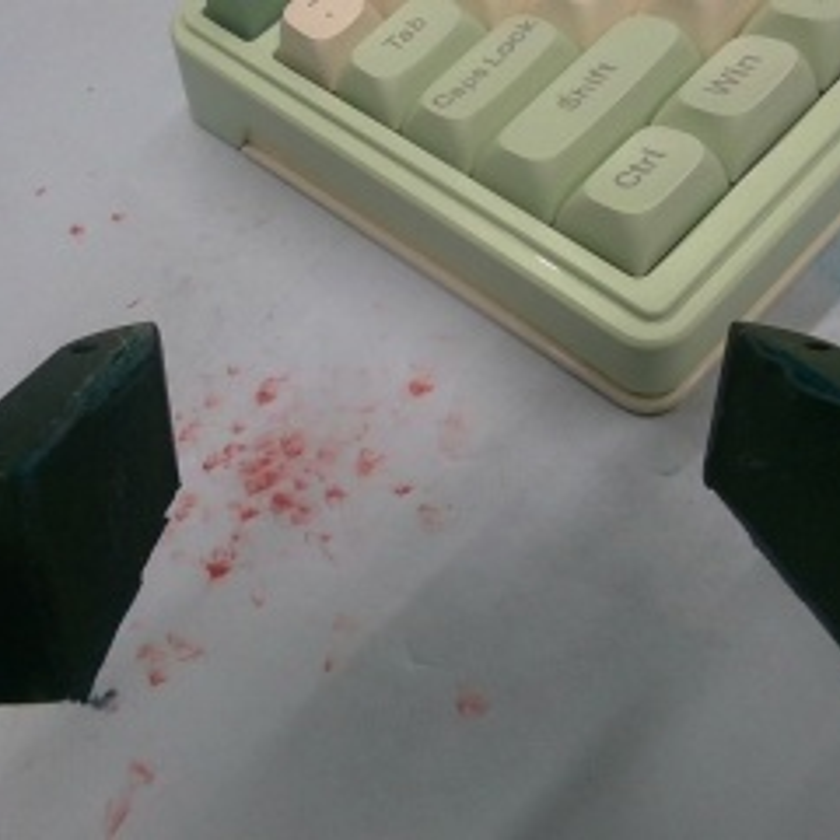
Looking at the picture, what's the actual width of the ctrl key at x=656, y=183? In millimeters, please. about 16 millimeters
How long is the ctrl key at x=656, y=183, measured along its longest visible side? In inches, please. about 0.9 inches
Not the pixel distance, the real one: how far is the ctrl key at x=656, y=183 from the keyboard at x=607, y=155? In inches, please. about 0.5 inches
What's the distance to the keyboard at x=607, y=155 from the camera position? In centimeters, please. about 12.5 centimeters
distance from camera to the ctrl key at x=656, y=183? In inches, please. about 4.6 inches
